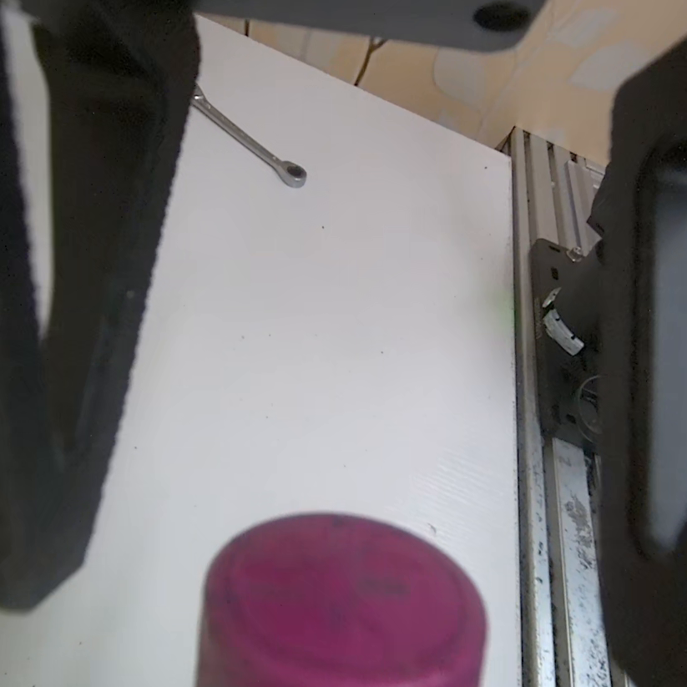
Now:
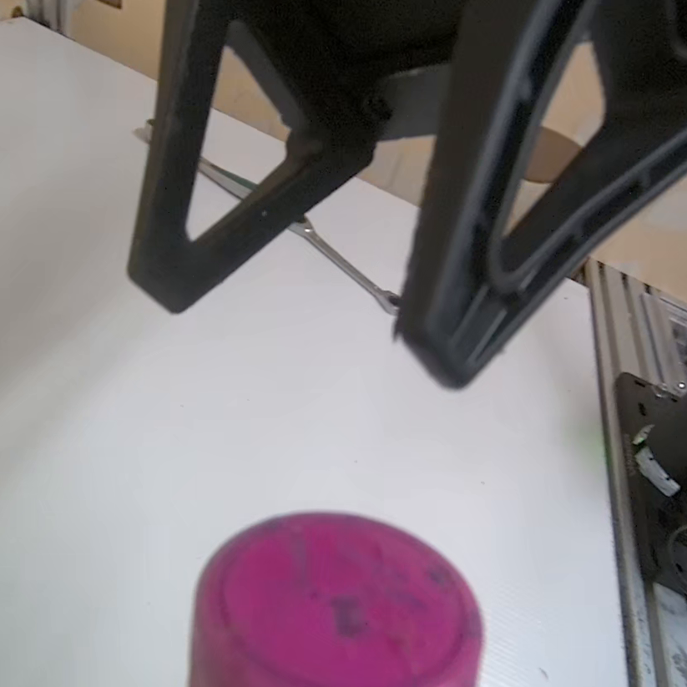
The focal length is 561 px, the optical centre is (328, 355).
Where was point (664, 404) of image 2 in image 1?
[576, 266]
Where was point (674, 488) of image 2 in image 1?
[579, 346]
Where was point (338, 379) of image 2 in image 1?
[227, 254]
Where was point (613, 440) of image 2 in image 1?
[523, 307]
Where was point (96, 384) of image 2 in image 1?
out of view
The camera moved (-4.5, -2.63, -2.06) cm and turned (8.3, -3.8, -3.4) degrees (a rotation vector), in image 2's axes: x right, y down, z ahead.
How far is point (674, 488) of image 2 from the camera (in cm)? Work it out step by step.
Match in image 1: (579, 346)
Lens distortion: small, but non-square pixels can throw off triangulation
Depth ~ 39.2 cm
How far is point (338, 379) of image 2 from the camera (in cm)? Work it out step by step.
Match in image 1: (227, 254)
Lens distortion: small
With the camera's turn undone = (227, 254) rotated by (-8.3, 3.8, 3.4) degrees = (270, 332)
Disparity in x = 270 - 338 = -68 px
Pixels from centre = 270 - 328 = -58 px
Depth = (focal length * move right - pixels from centre * move ahead) / disparity = (561 * (-4.5) - (-58) * (-2.06)) / (-68) = (-2524.5 - 119.48) / (-68) = -2643.98 / (-68) = 38.9 cm
